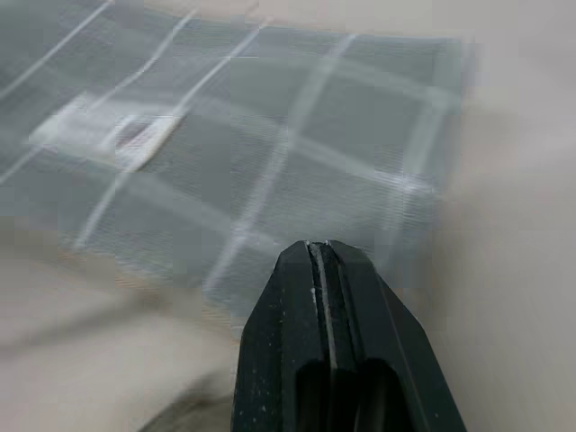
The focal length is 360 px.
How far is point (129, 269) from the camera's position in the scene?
0.346 ft

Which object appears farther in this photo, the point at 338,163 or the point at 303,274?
the point at 338,163

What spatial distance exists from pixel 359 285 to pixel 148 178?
7.6cm

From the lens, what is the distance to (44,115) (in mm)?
143

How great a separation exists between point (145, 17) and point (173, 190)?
0.13 meters

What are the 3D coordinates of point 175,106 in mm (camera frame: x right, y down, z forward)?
(-39, -40, 128)

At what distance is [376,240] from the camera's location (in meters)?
0.10

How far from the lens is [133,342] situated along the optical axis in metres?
0.10

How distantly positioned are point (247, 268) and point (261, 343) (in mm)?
37

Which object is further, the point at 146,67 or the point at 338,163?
the point at 146,67

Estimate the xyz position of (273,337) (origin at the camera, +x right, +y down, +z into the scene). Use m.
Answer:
(-0.002, 0.021, 0.061)

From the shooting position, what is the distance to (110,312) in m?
0.11

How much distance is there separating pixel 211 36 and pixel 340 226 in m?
0.13

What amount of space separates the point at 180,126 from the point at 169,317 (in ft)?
0.21

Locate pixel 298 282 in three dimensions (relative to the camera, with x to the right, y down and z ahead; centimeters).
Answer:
(0.3, 1.3, 7.0)

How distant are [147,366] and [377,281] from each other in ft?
0.23

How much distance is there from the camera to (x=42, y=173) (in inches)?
4.72

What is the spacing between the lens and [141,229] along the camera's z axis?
4.03 inches

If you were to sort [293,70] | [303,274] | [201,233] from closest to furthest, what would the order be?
1. [303,274]
2. [201,233]
3. [293,70]

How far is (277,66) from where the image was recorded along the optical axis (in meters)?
0.14

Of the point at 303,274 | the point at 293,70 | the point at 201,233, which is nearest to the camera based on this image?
the point at 303,274

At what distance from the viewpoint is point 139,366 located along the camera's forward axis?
0.10 meters

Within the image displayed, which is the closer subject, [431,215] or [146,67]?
[431,215]
